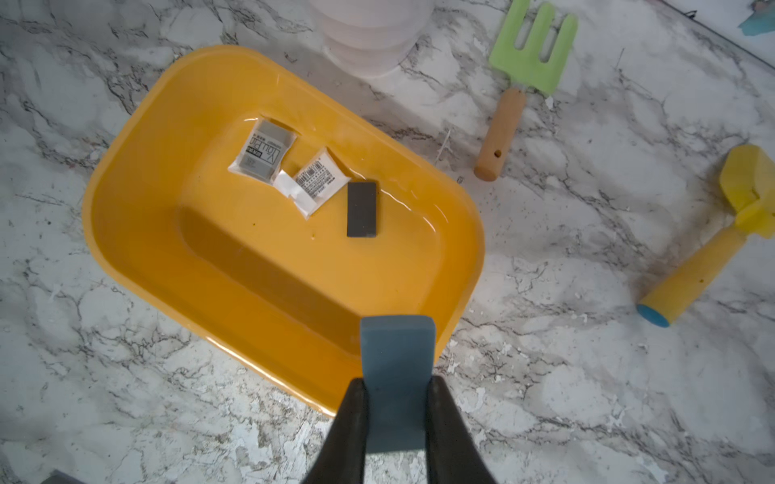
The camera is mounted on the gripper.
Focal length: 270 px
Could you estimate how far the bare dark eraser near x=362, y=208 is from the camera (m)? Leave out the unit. 0.235
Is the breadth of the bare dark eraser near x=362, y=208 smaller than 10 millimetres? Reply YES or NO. NO
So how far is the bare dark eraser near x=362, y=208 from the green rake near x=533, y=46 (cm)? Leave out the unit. 22.3
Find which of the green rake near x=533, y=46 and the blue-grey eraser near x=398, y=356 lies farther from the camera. green rake
